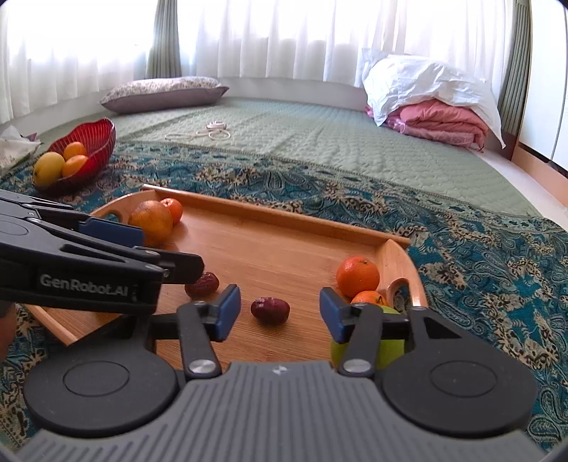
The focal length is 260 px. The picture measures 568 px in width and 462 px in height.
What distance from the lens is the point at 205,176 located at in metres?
0.444

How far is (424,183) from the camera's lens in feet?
1.780

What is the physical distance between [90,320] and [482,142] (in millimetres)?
1463

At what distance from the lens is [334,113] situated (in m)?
1.249

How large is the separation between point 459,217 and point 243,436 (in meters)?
0.506

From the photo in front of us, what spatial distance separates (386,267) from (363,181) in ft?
0.845

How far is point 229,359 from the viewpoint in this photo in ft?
0.581

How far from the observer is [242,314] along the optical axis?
8.37 inches

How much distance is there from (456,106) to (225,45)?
1.345 m

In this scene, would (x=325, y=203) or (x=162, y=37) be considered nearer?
(x=325, y=203)

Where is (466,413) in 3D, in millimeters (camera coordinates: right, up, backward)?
(37, -38, -33)

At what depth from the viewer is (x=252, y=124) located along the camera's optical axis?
863mm

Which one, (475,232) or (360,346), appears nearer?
(360,346)

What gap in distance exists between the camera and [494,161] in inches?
35.99

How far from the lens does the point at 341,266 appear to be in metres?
0.242

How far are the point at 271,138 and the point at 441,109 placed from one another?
0.815 metres

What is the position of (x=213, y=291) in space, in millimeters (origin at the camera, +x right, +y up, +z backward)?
(-60, -57, -224)

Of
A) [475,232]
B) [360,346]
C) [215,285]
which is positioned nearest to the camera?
[360,346]

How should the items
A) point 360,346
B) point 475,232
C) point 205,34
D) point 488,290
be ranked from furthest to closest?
point 205,34 > point 475,232 > point 488,290 > point 360,346

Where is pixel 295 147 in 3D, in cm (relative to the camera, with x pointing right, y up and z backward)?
(3.4, 20.0, -64.7)

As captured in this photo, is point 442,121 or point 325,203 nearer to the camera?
point 325,203

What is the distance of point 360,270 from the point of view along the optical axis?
0.742ft

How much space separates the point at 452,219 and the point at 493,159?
0.942 meters
